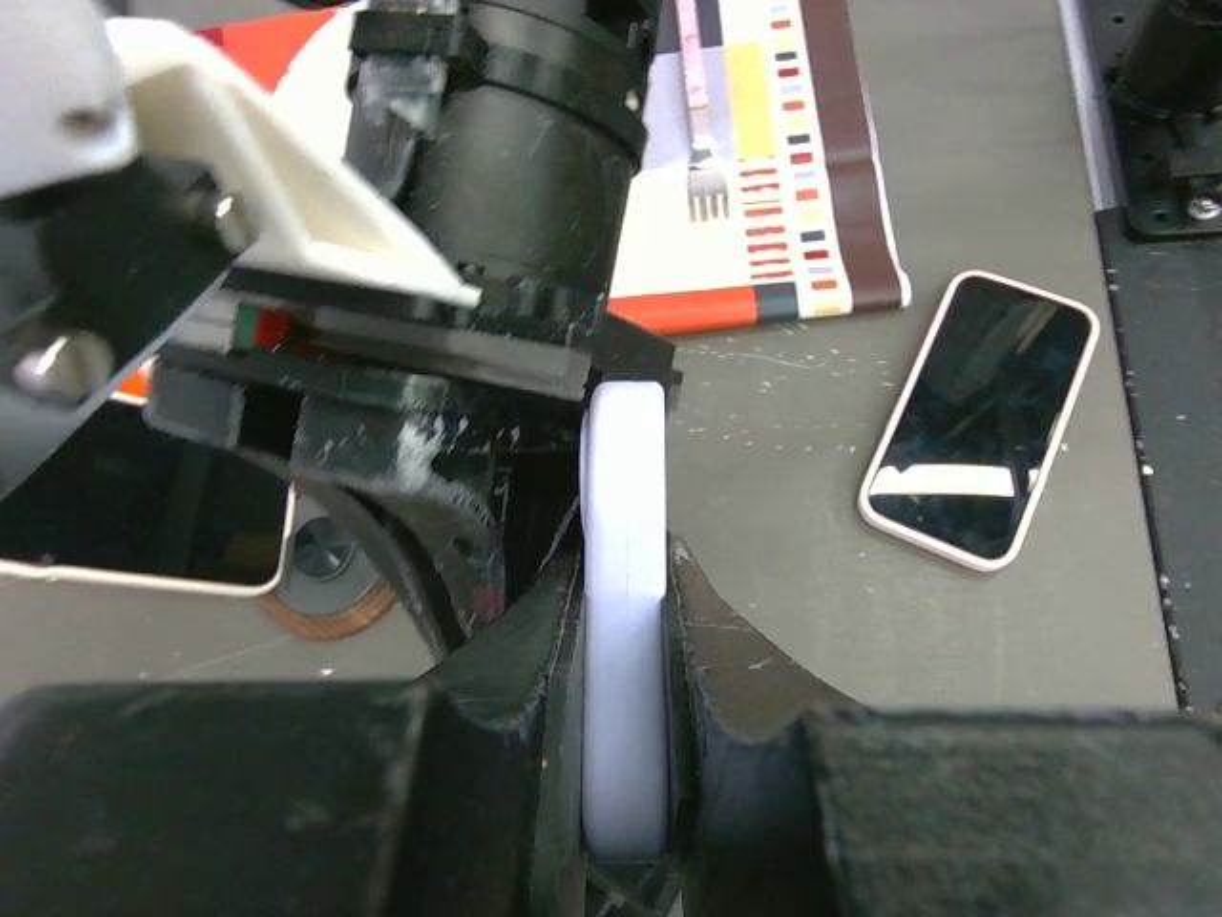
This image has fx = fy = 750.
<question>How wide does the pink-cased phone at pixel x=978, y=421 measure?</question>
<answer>7.7 centimeters</answer>
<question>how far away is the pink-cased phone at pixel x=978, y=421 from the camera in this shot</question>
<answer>36.8 centimeters</answer>
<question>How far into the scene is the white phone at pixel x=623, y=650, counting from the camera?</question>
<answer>10.5 centimeters</answer>
